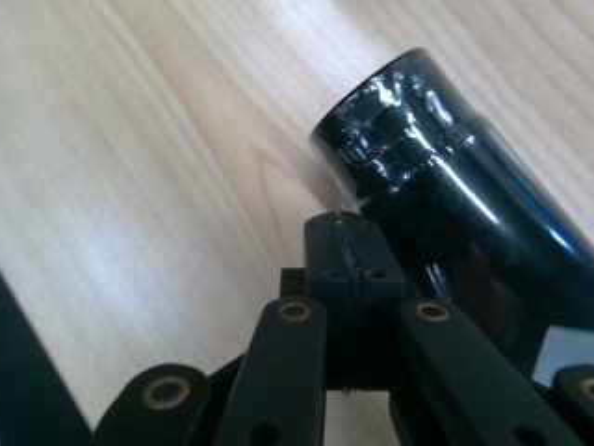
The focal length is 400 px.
Prompt: what is distance between pixel (56,80) and pixel (511,292)
I need it in millimeters. Leave out the unit.
Response: 163

Prompt: What's the camera depth reading for pixel (175,129) (millimeters)? Leave out the unit.
Response: 140

Prompt: Compute the depth of pixel (511,292) in camera coordinates. I need it in millimeters. Leave out the unit.
Response: 82

